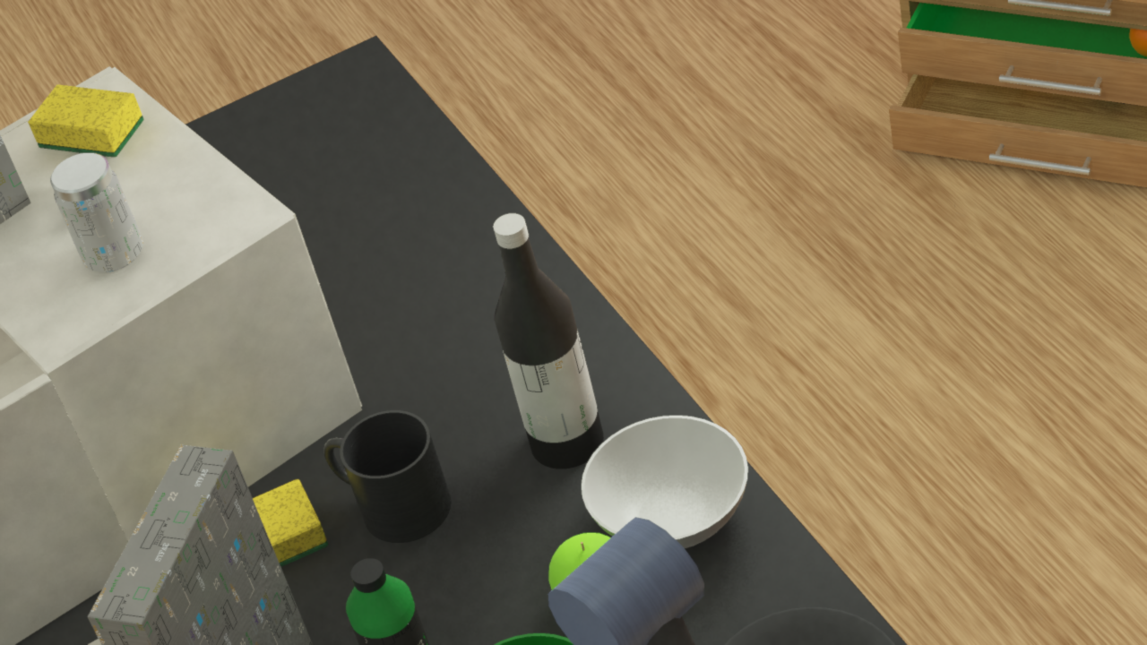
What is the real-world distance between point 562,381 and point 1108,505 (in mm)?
1259

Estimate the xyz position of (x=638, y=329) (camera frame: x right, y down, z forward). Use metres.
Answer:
(0.102, 0.011, 3.719)

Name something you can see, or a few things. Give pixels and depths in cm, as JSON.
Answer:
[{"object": "mug", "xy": [400, 494], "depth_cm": 231.0}, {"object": "bottle", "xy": [544, 356], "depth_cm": 228.1}]

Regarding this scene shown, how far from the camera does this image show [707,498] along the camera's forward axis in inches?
91.40

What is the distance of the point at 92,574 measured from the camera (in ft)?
7.761

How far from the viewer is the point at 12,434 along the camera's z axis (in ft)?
7.274

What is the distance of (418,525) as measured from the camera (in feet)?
7.696

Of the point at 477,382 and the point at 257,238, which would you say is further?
the point at 477,382

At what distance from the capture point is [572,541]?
2227 mm

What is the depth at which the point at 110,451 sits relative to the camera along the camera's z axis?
2.312m

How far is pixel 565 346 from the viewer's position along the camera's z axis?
2.287 metres

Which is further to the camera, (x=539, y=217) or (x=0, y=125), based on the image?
(x=0, y=125)

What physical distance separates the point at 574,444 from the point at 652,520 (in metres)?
0.118

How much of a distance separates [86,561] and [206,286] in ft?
1.011

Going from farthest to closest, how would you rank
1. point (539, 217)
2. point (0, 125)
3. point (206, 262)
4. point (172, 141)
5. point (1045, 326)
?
point (0, 125), point (539, 217), point (1045, 326), point (172, 141), point (206, 262)

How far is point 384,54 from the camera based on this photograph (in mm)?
2953

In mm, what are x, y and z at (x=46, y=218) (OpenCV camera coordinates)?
(-533, -105, 2389)

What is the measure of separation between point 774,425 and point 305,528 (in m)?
1.301
